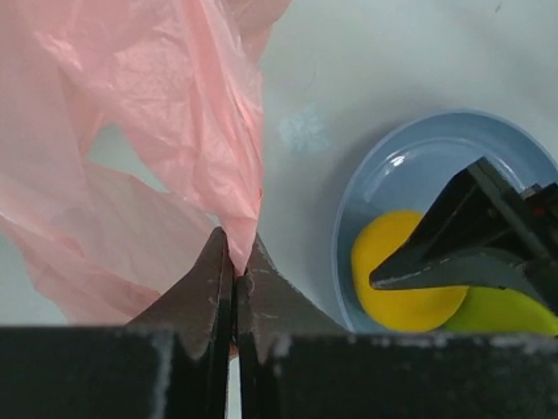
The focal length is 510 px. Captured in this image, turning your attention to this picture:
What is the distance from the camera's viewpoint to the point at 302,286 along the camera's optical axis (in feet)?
1.167

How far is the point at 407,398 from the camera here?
3.3cm

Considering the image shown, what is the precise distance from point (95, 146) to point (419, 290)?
8.52 inches

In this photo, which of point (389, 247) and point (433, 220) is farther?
point (389, 247)

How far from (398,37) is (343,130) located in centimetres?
8.3

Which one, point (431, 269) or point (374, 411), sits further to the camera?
point (431, 269)

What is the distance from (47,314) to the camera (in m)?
0.305

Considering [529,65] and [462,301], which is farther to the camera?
[529,65]

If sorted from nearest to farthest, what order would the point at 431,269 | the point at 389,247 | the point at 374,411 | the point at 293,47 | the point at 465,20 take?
the point at 374,411
the point at 431,269
the point at 389,247
the point at 293,47
the point at 465,20

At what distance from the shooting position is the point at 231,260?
118mm

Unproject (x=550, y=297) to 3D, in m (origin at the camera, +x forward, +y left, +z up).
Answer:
(0.205, -0.103, -0.033)

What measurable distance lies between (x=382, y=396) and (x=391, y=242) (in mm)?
294

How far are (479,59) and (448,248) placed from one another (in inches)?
8.51

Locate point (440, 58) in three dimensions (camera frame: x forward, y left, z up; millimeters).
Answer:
(387, -121, 113)

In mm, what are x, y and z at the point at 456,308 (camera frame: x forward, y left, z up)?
(333, -110, -61)

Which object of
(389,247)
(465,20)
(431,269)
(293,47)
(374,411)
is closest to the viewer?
(374,411)

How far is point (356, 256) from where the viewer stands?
0.336m

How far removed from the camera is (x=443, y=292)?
1.075ft

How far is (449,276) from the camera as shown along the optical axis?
24.9cm

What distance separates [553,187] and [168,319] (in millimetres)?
213

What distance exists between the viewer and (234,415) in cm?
9.7

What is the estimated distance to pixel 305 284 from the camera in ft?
1.169

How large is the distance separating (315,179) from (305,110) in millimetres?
48
